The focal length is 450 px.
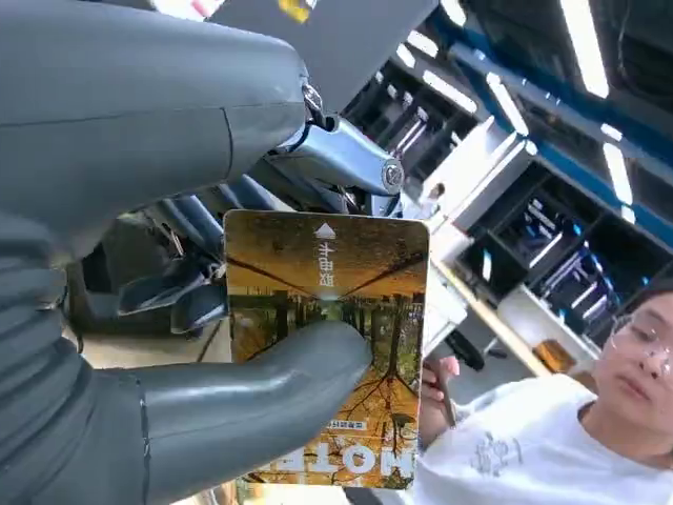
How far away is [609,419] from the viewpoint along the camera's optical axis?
0.58 meters

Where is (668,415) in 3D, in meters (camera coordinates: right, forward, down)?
(0.409, 0.519, 0.201)

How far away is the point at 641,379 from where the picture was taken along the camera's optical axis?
532mm

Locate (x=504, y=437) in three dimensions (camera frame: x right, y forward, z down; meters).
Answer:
(0.261, 0.678, 0.287)

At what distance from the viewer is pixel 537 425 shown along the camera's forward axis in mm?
664

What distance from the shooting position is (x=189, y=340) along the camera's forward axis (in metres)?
0.55

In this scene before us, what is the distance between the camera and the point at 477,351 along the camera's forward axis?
8.199 ft

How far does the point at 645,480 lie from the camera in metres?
0.54

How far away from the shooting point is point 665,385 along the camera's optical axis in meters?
0.52

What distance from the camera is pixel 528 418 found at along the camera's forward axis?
684 mm

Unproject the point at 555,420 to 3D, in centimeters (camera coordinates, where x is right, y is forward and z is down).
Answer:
(33.3, 65.6, 25.5)

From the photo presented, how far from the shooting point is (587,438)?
0.61 meters
